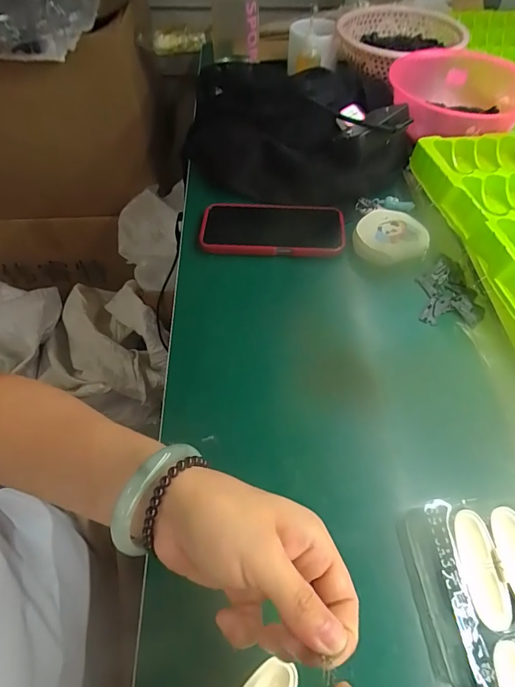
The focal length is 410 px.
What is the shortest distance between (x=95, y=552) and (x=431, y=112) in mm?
644

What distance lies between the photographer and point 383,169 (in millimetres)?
490

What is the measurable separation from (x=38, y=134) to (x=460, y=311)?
974 mm

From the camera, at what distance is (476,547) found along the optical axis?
0.898 feet

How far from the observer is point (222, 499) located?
0.662 ft

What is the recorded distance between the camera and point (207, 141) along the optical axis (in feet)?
1.823

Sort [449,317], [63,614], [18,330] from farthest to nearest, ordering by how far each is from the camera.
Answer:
[18,330] → [449,317] → [63,614]

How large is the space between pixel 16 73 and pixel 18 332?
51.8cm

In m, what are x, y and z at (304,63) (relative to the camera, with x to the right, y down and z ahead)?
(0.071, -0.429, 0.623)

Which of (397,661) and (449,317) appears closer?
(397,661)

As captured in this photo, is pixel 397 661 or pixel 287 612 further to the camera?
pixel 397 661

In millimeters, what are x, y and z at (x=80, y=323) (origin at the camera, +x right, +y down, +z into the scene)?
(-408, -46, 939)

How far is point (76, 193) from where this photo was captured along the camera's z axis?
1.077m

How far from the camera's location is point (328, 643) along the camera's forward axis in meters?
0.184

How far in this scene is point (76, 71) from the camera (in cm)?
75.2

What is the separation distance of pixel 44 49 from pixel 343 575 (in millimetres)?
885

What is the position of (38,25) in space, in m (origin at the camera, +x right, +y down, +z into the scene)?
(-0.361, -0.525, 0.672)

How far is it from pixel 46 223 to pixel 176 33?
0.545m

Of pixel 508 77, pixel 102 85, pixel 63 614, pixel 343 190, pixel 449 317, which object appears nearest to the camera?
pixel 63 614

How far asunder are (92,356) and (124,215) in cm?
33.2

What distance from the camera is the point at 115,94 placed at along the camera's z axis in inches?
31.83

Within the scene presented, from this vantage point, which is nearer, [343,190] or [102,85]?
[343,190]

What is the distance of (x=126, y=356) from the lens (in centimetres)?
93.2
